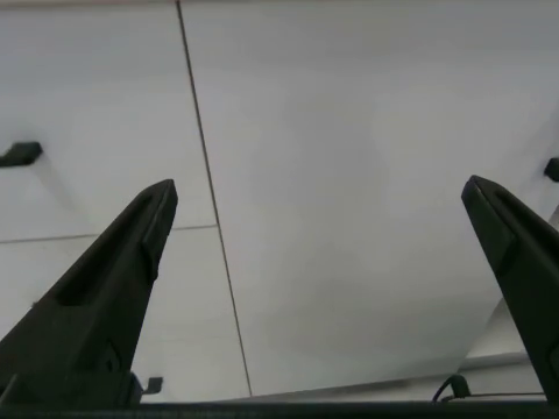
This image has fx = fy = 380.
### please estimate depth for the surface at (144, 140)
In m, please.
0.335 meters

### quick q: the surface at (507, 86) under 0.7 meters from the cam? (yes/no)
yes

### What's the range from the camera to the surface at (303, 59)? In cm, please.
29.7 centimeters

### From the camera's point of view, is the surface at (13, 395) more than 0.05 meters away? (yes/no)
yes

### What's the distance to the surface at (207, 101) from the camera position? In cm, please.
31.4 centimeters

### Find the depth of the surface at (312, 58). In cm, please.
29.7 centimeters

